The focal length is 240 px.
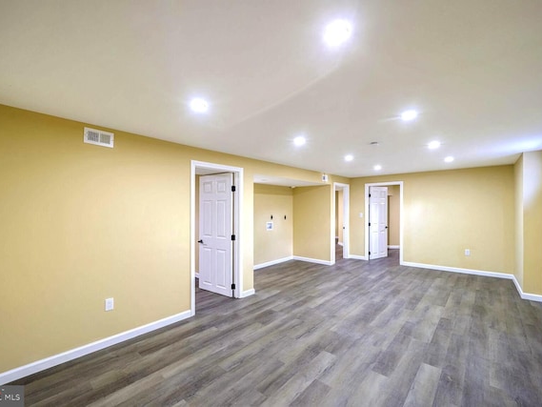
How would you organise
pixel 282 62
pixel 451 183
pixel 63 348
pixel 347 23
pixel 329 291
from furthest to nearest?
1. pixel 451 183
2. pixel 329 291
3. pixel 63 348
4. pixel 282 62
5. pixel 347 23

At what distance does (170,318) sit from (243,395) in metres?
1.69

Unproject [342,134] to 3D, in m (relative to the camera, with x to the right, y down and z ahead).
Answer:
(0.91, -0.88, 3.16)

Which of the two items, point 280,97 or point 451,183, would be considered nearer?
point 280,97

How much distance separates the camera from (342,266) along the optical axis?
6.64 metres

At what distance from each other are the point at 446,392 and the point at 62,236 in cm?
390

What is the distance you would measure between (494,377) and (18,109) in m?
5.13

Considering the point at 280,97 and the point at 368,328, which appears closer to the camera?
the point at 280,97

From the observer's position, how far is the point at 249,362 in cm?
252

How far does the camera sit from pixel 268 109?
7.54 feet

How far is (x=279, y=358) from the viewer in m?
2.59

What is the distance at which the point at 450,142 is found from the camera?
3540 millimetres

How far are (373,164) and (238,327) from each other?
4181 mm

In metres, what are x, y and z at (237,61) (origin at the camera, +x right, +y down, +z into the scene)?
(-0.21, -0.90, 1.55)

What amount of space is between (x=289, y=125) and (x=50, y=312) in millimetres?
3130

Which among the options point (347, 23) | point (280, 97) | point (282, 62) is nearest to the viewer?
point (347, 23)

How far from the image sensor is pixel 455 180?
19.8 ft

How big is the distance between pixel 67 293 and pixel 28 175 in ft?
4.04

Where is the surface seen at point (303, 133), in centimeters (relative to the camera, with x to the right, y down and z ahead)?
(40, -87, 309)

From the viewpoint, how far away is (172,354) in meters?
2.65

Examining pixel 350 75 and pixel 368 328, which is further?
pixel 368 328

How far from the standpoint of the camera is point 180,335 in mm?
3027

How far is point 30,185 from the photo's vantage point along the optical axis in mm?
2266
